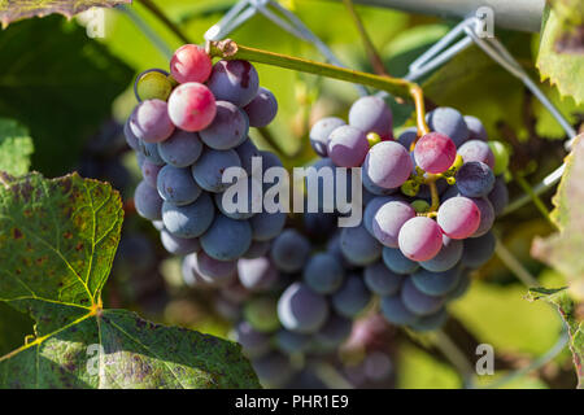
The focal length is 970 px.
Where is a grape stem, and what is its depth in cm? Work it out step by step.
Pixel: (326, 70)
Endpoints: (209, 42), (422, 99)
Apparent size = sqrt((422 - 209)^2 + (99 - 42)^2) = 220 px
Real size: about 7.5 cm
Depth = focal length * real size / apparent size = 970 * 7.5 / 220 = 33.1 cm
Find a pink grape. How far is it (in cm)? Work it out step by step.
Pixel: (192, 106)
Endpoints: (187, 83), (197, 130)
Apparent size = sqrt((197 - 187)^2 + (130 - 83)^2) = 48 px
Real size: about 1.5 cm
Depth = focal length * real size / apparent size = 970 * 1.5 / 48 = 30.3 cm
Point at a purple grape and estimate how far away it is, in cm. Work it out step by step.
Pixel: (234, 82)
Endpoints: (210, 75), (257, 88)
Apparent size = sqrt((257 - 210)^2 + (88 - 75)^2) = 49 px
Real size: about 1.6 cm
Depth = focal length * real size / apparent size = 970 * 1.6 / 49 = 31.7 cm
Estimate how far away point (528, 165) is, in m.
0.415
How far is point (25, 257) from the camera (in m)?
0.330
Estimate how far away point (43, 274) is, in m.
0.336
